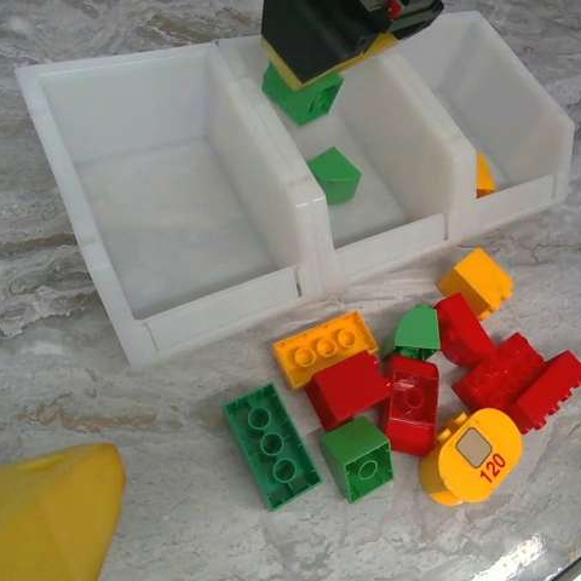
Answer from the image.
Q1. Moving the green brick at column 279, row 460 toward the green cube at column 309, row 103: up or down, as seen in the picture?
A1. Up.

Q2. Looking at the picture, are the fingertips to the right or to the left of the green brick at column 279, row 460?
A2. Right.

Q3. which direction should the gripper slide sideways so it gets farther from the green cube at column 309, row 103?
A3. Right.

